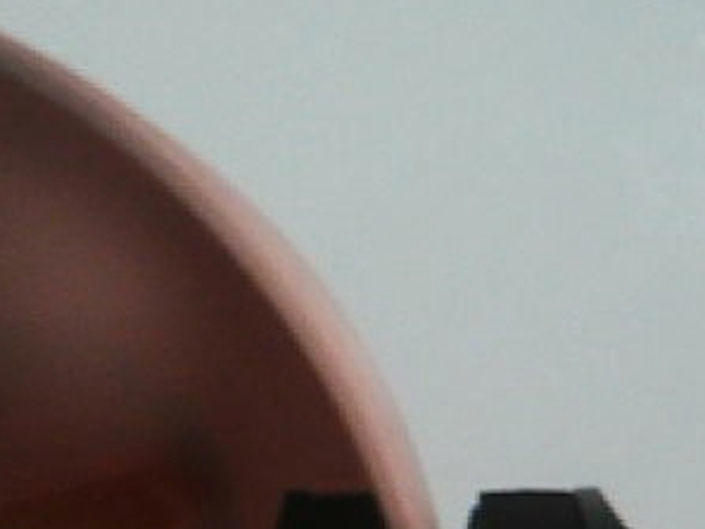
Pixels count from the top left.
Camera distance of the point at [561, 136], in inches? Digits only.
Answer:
19.3
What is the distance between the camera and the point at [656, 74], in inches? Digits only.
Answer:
20.6
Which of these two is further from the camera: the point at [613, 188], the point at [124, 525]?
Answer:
point at [613, 188]
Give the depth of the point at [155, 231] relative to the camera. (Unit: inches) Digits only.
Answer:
5.7
